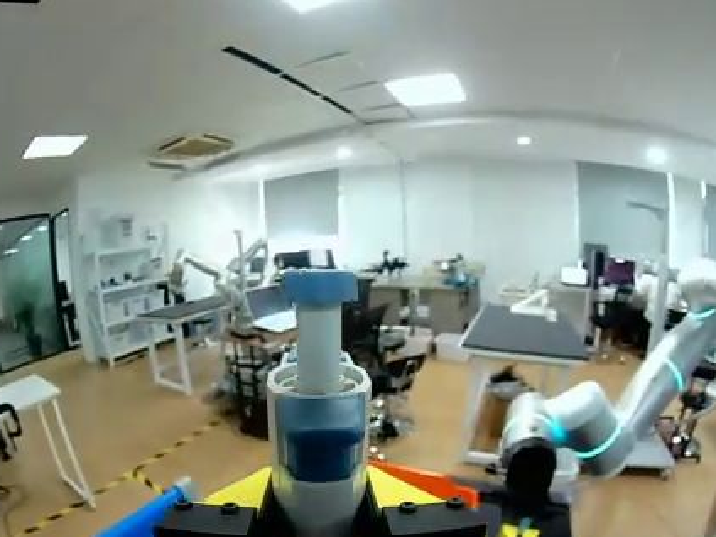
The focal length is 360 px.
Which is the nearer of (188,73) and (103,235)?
(188,73)

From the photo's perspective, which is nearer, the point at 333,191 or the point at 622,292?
the point at 622,292

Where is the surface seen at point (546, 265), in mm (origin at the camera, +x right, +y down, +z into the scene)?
(2667, -142, 4614)

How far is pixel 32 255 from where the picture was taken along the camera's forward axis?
3.76 m

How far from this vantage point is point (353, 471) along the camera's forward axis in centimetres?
7.9

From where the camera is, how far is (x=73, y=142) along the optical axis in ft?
8.35

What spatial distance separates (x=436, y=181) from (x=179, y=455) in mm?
4718

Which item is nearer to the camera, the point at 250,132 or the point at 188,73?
the point at 188,73

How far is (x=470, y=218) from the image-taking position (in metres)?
5.00

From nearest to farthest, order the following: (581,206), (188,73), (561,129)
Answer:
(188,73) → (561,129) → (581,206)

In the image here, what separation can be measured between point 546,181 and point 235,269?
4.23 m

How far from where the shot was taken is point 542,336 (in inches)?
74.21

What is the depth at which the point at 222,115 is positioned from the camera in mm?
3111

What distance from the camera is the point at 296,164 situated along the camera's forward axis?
528.6 cm

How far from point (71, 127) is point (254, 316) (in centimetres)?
246.7

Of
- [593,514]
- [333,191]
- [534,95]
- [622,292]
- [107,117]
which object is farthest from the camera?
[333,191]

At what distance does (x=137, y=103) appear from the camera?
2.35 metres

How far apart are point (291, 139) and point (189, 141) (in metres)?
1.23

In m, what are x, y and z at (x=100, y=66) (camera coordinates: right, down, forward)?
(-1.549, -1.423, 1.601)

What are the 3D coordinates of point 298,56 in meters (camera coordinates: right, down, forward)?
(-0.363, -1.521, 2.196)

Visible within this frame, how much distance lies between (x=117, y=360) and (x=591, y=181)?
6.90 m

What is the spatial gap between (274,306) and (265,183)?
4303mm

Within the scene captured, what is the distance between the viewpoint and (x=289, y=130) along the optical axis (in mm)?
3948
